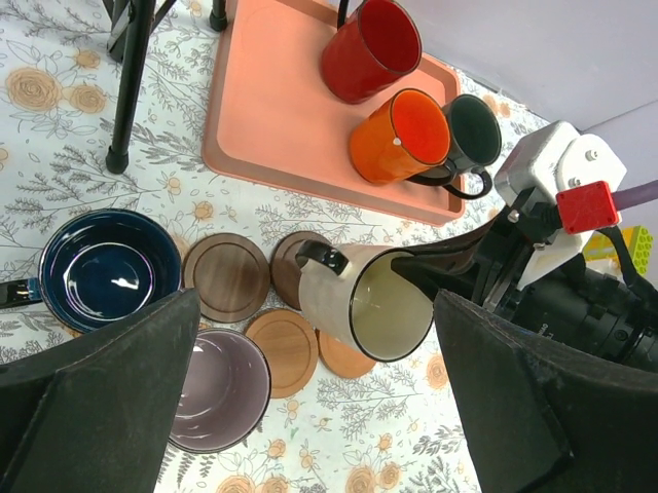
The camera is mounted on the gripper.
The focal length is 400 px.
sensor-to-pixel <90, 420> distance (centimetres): 8.0
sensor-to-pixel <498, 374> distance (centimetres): 9.8
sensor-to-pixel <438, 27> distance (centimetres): 58.4
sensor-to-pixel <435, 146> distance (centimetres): 46.0
